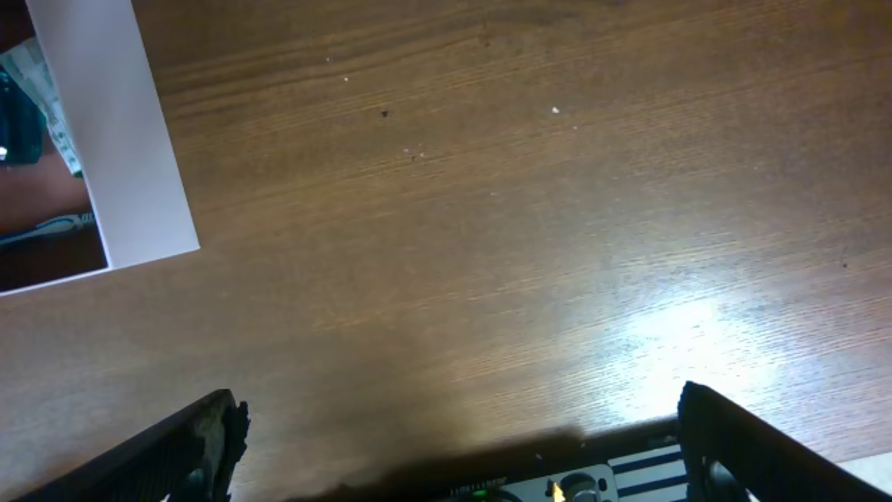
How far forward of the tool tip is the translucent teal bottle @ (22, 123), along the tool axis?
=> For the fingertips to be even with the translucent teal bottle @ (22, 123), the arm must advance 0.242 m.
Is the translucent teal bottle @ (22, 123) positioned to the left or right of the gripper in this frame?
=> With respect to the fingers, the translucent teal bottle @ (22, 123) is located on the left.
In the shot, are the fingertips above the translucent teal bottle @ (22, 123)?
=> No.
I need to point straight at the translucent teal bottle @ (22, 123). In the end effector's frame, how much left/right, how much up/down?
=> To line the gripper up with the translucent teal bottle @ (22, 123) in its own frame, it should move 0.290 m to the left and 0.022 m up.
